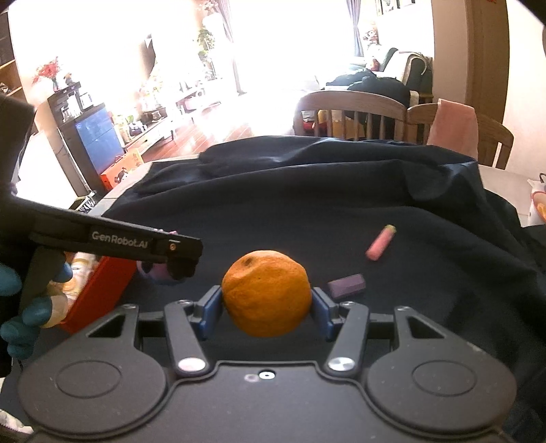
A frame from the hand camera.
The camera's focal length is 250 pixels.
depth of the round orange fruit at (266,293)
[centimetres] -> It's roughly 11 cm from the lens.
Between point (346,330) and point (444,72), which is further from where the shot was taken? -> Point (444,72).
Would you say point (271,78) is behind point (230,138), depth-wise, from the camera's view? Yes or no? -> yes
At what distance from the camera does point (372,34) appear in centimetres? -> Maybe 303 cm.
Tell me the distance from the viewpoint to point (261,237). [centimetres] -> Roughly 36 cm.
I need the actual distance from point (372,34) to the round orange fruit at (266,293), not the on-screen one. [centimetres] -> Around 478 cm, point to point.
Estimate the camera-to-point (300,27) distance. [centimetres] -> It's roughly 330 cm from the lens.
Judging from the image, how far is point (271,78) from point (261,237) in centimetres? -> It's about 462 cm.
